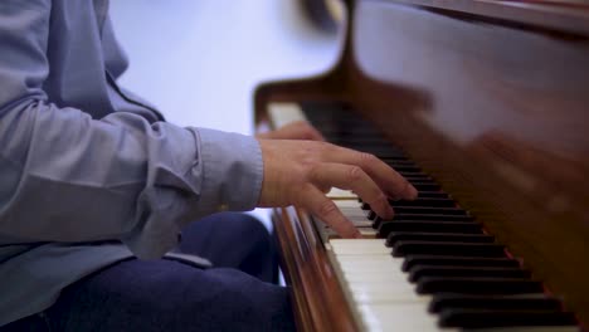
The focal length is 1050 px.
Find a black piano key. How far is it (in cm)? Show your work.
Pixel: (495, 302)
Endpoints: (429, 303), (561, 303)
Size in pixels = 561 - 429 = 132 px
Physical size ≈ 9.3 cm
Depth = focal length * physical size / size in pixels = 1050 * 9.3 / 132 = 74.0 cm
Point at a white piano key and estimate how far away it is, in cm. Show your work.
Pixel: (359, 247)
Endpoints: (330, 244), (390, 249)
Size in pixels = sqrt((390 - 330)^2 + (249 - 244)^2) = 60 px
Physical size ≈ 4.9 cm
Depth = focal length * physical size / size in pixels = 1050 * 4.9 / 60 = 85.8 cm
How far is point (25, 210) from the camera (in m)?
0.815
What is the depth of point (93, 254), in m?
0.939
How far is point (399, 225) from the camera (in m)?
0.876
